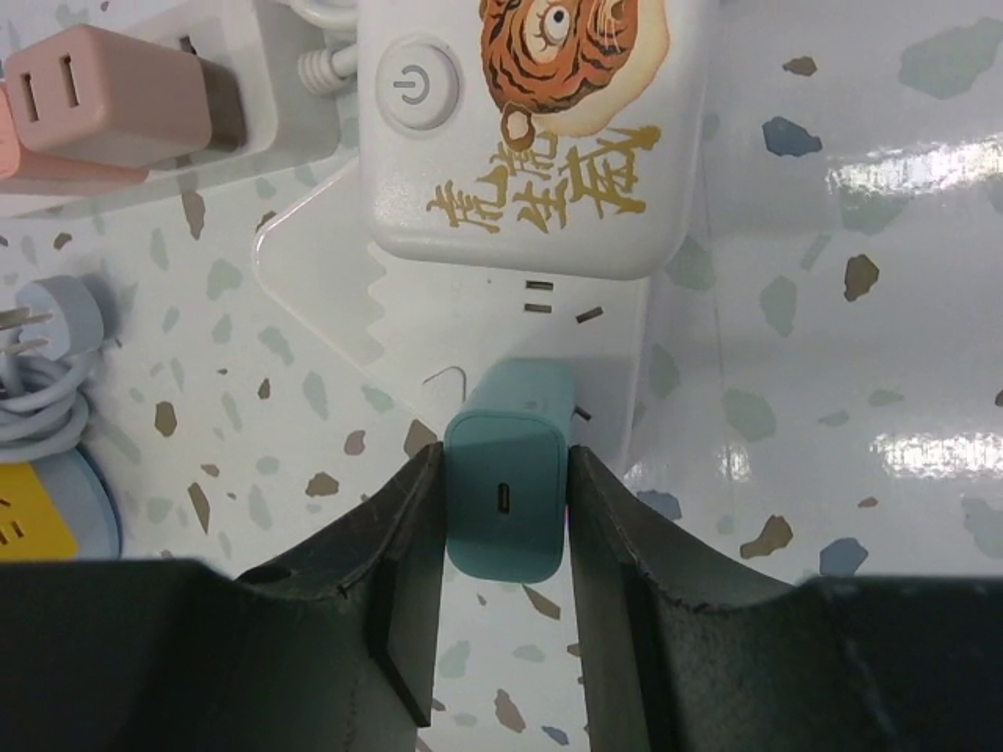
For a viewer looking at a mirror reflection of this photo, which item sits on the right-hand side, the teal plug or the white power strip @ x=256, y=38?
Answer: the white power strip
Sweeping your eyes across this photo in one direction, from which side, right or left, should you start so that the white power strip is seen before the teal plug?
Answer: left
